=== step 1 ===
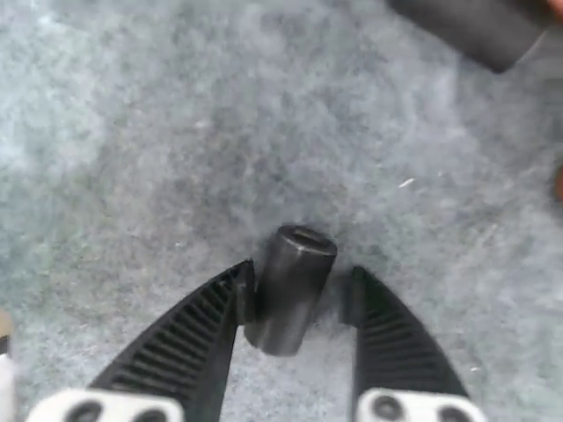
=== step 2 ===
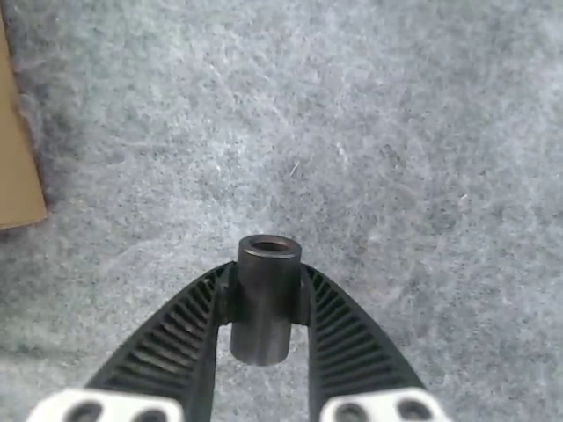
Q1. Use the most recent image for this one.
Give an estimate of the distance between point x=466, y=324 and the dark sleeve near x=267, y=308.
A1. 85mm

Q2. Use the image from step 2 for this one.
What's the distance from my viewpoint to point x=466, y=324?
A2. 154mm

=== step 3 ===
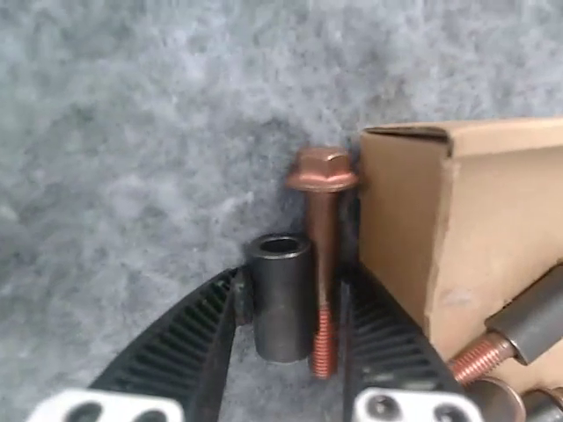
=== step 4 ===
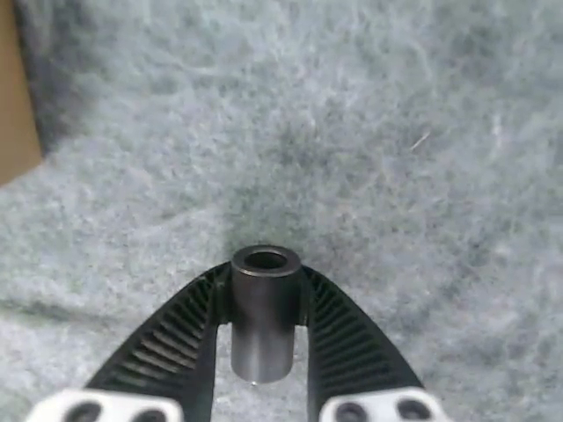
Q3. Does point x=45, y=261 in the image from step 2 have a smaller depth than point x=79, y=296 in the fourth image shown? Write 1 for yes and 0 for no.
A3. 0

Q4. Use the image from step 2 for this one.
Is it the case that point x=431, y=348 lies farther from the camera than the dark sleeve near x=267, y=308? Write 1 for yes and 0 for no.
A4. 1

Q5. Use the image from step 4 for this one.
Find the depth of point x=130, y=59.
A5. 102mm

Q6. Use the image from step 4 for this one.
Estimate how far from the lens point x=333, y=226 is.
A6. 117mm

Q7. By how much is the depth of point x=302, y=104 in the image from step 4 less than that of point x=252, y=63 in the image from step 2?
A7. 49mm

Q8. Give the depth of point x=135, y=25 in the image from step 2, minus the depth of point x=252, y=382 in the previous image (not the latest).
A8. 29mm

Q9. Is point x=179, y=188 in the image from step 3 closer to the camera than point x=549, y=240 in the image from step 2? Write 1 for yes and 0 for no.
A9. 1

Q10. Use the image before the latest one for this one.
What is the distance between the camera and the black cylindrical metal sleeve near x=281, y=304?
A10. 106mm

